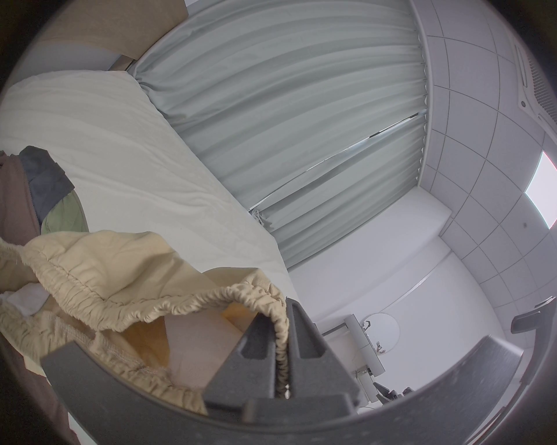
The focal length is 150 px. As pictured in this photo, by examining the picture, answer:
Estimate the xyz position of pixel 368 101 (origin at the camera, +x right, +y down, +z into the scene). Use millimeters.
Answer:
(798, -1073, 971)

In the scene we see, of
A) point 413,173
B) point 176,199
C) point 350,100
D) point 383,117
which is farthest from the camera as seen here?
point 413,173

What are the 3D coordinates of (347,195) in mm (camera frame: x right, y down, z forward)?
(812, -317, 1659)

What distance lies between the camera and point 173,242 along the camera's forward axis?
0.383 metres

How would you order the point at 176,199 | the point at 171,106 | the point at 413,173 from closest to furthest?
the point at 176,199, the point at 171,106, the point at 413,173

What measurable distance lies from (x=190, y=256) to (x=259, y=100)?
101.1 centimetres

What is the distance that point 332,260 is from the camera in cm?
215.8

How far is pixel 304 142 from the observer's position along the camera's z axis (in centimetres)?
111.0

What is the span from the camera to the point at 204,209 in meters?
0.657

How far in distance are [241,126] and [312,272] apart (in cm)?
206.2

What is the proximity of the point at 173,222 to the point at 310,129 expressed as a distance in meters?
1.125

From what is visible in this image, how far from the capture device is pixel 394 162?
1506 millimetres

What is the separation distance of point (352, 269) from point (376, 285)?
0.612m

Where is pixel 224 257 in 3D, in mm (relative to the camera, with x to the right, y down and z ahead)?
(-225, 144, 594)

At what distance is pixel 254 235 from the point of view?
3.762 feet

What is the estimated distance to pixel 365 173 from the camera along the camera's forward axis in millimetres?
1482

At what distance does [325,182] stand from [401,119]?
3.925ft

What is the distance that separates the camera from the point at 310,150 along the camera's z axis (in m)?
1.173

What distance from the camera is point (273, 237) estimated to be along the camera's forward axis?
70.23 inches

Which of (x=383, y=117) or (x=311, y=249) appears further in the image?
(x=311, y=249)

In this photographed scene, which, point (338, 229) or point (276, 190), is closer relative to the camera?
point (276, 190)

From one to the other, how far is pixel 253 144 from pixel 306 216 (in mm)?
991
